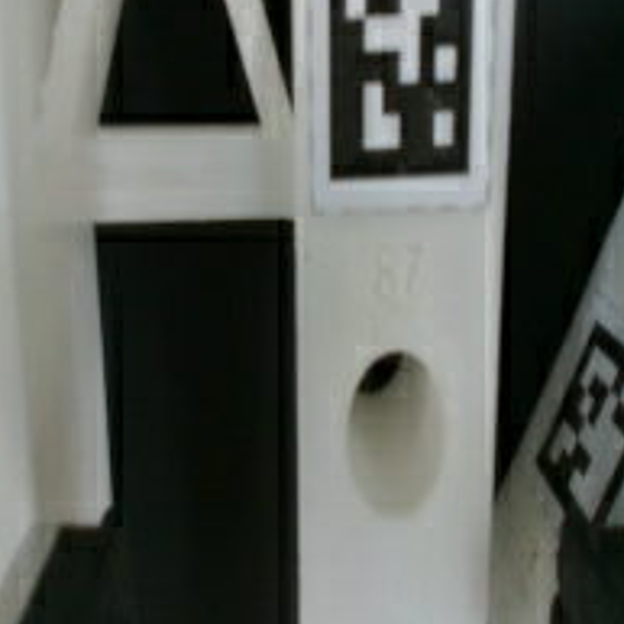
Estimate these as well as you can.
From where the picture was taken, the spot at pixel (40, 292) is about 3 in away.
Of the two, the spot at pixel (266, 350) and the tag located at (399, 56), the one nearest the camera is the tag located at (399, 56).
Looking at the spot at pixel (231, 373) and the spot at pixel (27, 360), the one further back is the spot at pixel (231, 373).
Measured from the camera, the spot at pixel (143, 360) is 4 in away.
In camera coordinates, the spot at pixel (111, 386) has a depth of 4 in.
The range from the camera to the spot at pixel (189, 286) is 4 in.
